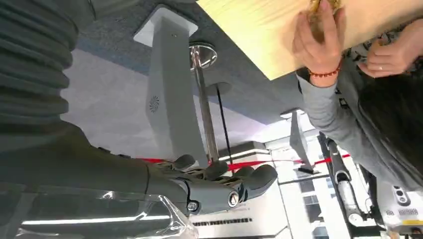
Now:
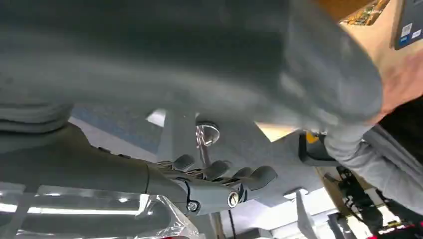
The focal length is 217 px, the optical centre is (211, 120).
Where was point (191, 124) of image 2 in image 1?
[184, 45]
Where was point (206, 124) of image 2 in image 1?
[201, 44]
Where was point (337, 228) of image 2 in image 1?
[325, 147]
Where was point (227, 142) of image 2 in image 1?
[225, 64]
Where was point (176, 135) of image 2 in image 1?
[167, 59]
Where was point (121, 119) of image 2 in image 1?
[103, 38]
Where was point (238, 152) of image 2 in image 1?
[237, 74]
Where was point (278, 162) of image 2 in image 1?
[278, 84]
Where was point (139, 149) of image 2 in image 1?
[130, 71]
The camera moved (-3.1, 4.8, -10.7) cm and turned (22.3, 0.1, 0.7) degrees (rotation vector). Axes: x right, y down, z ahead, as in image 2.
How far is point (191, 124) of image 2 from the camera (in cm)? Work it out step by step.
Same point in image 1: (184, 45)
Lens distortion: small
With the camera's turn undone = (184, 45) rotated by (-22.3, -0.1, -0.7) degrees = (185, 133)
Shift in y = 133 − 124 = 9 px, too small to triangulate
Depth ≈ 144.2 cm
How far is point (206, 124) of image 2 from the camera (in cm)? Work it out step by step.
Same point in image 1: (201, 44)
Lens distortion: small
With the camera's turn undone = (201, 44) rotated by (-22.3, -0.1, -0.7) degrees = (201, 131)
Shift in y = 131 − 124 = 7 px, too small to triangulate
Depth ≈ 165.2 cm
